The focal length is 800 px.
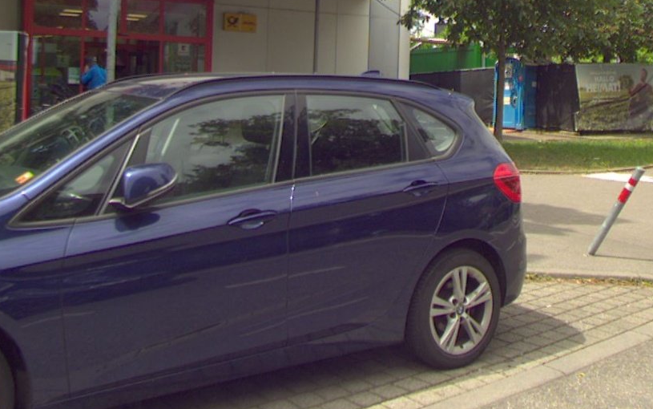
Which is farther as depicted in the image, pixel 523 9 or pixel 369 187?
pixel 523 9

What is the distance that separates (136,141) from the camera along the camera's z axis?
3443mm

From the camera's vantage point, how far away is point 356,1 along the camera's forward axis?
25.7 meters

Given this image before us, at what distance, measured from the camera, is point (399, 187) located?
13.5 ft

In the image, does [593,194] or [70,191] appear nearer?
[70,191]

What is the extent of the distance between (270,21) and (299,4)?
3.69 feet

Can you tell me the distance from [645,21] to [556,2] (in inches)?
260

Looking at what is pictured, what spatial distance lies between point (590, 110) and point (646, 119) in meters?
2.17

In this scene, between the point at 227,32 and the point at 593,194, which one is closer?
the point at 593,194

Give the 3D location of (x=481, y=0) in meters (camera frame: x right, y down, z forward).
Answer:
(3.15, -3.99, 15.80)

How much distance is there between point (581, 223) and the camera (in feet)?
28.6

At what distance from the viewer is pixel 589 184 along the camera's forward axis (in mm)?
11970

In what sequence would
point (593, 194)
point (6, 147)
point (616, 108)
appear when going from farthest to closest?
1. point (616, 108)
2. point (593, 194)
3. point (6, 147)

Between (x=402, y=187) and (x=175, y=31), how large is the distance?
22687 mm

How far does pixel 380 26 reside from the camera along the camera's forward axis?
2622cm

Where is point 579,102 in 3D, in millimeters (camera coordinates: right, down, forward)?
(7117, -2746, 22046)

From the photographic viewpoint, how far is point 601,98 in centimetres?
2217

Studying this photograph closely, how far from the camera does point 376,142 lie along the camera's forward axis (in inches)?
187

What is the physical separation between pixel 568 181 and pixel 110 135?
9.99 metres

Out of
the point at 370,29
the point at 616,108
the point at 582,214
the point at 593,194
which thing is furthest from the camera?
the point at 370,29

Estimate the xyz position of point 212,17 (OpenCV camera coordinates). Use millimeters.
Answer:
(-3495, -5495, 23876)

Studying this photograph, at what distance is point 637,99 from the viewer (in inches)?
901

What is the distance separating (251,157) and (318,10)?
21854 millimetres
